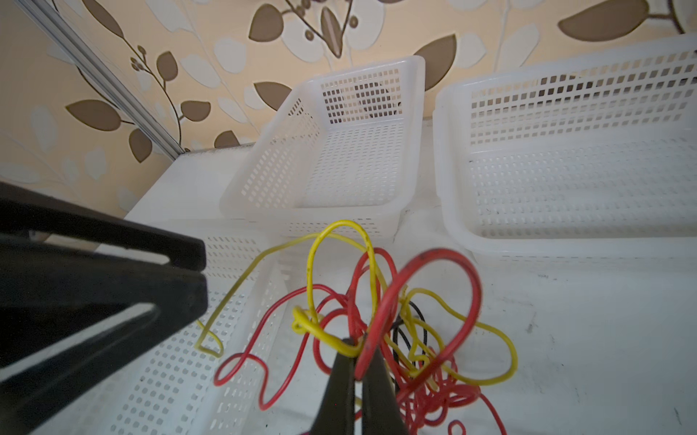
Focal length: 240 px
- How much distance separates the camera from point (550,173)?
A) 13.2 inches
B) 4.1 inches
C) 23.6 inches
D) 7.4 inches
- A
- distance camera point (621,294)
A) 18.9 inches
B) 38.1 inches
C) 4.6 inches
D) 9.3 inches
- D
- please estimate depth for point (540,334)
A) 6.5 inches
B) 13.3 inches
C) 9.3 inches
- C
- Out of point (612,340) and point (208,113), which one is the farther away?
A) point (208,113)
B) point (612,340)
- A
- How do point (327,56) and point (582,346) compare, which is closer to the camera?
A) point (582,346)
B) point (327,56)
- A
